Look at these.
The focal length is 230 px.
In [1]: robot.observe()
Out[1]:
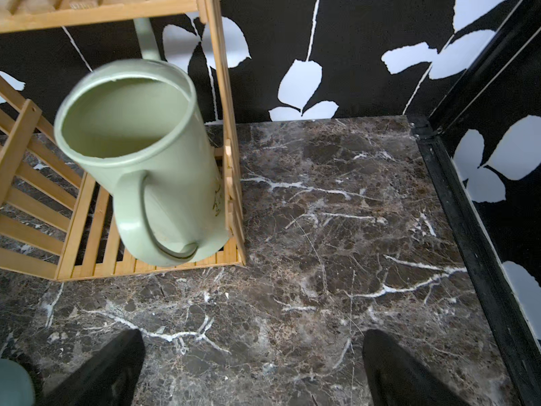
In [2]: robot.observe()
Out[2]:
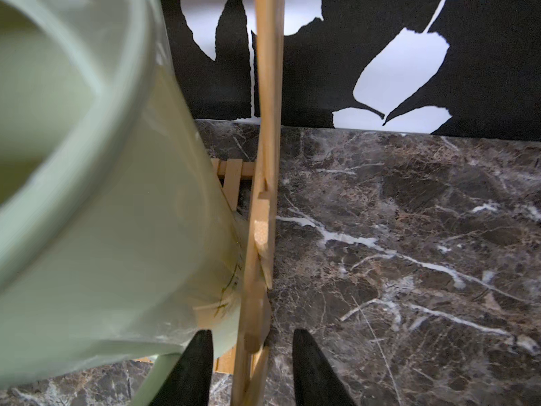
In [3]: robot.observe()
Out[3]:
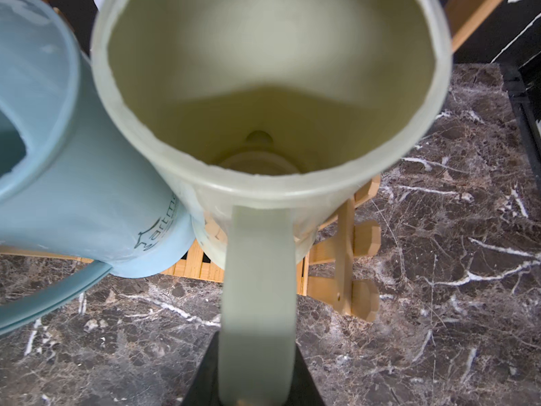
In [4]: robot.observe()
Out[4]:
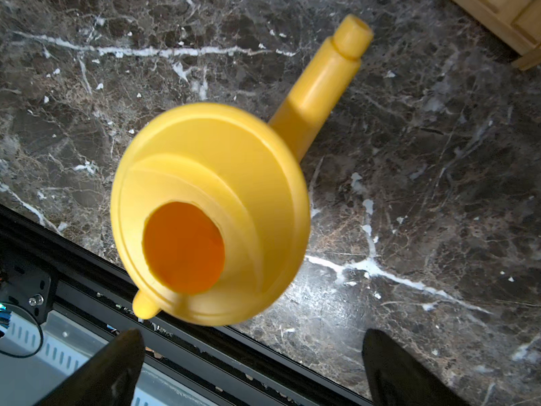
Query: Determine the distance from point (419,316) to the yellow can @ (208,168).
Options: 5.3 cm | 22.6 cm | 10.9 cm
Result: 22.6 cm
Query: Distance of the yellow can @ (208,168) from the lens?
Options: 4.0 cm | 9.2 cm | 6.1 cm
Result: 9.2 cm
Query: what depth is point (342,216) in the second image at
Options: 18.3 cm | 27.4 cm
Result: 27.4 cm
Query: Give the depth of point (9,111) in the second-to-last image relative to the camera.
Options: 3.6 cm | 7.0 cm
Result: 7.0 cm
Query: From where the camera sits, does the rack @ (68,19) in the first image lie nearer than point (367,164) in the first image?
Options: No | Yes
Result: Yes
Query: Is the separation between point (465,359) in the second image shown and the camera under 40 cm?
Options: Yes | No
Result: Yes
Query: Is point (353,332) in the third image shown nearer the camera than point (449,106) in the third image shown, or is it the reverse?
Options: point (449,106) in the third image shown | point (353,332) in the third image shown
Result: point (353,332) in the third image shown
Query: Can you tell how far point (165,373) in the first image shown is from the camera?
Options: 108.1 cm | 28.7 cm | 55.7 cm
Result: 28.7 cm
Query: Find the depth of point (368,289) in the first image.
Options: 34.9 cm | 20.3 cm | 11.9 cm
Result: 34.9 cm
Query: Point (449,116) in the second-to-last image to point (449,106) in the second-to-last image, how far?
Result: 1.7 cm
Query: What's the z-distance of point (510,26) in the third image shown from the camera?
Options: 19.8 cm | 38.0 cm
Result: 38.0 cm
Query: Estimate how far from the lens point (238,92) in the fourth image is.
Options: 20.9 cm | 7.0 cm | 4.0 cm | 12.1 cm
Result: 20.9 cm
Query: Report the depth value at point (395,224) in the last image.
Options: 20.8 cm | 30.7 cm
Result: 20.8 cm
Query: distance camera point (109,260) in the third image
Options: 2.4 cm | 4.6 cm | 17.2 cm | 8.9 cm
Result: 17.2 cm
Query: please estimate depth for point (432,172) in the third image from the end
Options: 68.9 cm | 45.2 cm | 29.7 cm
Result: 29.7 cm
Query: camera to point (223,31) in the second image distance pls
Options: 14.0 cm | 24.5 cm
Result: 24.5 cm
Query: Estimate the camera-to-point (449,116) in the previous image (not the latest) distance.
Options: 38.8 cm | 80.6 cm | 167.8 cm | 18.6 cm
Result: 38.8 cm
